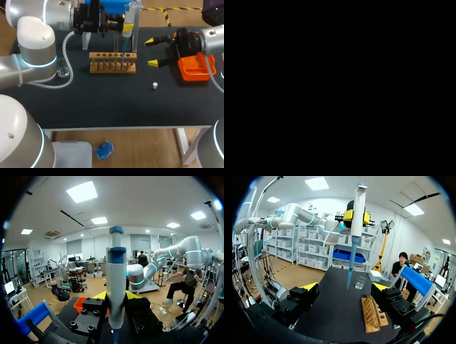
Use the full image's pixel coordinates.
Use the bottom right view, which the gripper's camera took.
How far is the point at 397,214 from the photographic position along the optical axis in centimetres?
203.0

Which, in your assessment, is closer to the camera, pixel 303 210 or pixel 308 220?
pixel 303 210

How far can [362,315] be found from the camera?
287 millimetres

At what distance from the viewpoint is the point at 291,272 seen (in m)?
1.70

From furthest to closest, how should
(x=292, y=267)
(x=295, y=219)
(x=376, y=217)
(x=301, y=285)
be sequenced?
(x=376, y=217), (x=292, y=267), (x=301, y=285), (x=295, y=219)

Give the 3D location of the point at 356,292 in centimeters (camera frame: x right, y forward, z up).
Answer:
(7.4, 47.2, -24.5)

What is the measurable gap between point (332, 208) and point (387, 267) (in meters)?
2.98

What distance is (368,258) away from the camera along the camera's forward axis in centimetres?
250.3

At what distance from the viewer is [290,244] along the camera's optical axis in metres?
2.33

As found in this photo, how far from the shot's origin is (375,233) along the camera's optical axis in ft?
6.05

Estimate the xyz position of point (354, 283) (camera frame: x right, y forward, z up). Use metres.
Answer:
(0.077, 0.586, -0.216)

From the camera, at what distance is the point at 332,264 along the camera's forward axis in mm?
2116

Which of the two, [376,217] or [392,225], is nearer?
[392,225]

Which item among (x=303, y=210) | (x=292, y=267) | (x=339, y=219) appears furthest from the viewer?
(x=292, y=267)

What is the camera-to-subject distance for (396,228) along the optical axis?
7.155 ft

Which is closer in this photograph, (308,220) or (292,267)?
(308,220)

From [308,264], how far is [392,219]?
3.35 metres

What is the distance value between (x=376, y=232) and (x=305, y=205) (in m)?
2.87

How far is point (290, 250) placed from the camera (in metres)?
2.33

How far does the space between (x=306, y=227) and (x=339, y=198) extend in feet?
5.24

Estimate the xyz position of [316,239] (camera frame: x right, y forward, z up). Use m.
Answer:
(-0.828, 1.935, 0.502)

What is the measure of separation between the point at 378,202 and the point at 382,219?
66.8 centimetres

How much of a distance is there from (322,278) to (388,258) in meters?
2.62
